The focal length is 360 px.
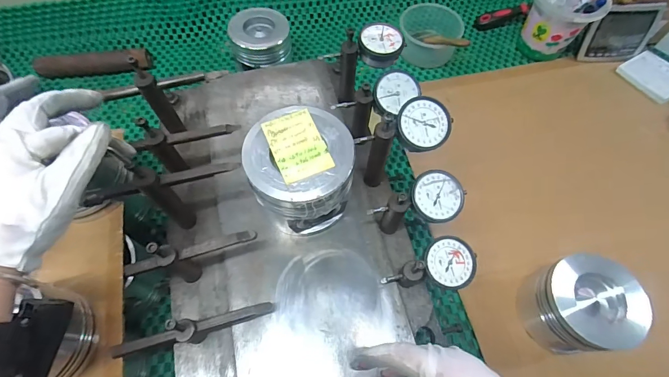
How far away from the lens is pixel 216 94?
0.510m

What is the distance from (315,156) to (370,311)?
0.177 metres

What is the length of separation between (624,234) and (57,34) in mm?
1172

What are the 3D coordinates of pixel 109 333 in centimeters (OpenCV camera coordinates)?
(-26.3, 17.0, 41.6)

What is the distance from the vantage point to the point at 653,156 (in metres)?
0.690

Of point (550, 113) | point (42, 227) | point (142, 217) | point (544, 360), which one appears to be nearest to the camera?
point (42, 227)

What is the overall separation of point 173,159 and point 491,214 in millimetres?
510

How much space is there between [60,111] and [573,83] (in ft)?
2.841

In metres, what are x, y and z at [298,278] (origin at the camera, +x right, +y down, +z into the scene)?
(-0.040, 0.100, 0.396)

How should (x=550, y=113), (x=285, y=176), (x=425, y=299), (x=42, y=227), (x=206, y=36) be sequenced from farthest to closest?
(x=206, y=36)
(x=550, y=113)
(x=425, y=299)
(x=285, y=176)
(x=42, y=227)

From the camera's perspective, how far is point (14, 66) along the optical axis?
2.504 ft

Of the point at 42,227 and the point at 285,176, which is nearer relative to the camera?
the point at 42,227

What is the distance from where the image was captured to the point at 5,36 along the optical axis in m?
0.734

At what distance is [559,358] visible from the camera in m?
0.511

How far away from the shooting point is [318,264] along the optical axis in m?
0.404

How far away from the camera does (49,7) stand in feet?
2.339

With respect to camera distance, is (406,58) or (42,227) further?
(406,58)

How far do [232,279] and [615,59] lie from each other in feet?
2.982

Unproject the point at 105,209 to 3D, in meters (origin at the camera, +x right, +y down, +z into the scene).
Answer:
(-0.309, 0.028, 0.479)

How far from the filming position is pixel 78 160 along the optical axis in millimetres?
248

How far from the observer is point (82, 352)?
1.249ft

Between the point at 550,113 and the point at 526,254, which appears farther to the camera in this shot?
the point at 550,113

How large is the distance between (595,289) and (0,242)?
603 millimetres
